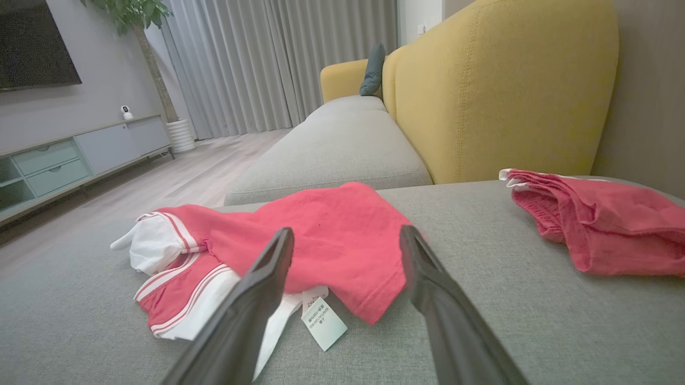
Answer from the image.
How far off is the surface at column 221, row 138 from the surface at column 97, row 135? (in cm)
190.9
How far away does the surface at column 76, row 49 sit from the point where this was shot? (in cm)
224.9
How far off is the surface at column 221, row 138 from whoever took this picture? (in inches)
153.9
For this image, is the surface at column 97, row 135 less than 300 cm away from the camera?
yep
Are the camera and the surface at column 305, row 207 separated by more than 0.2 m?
yep
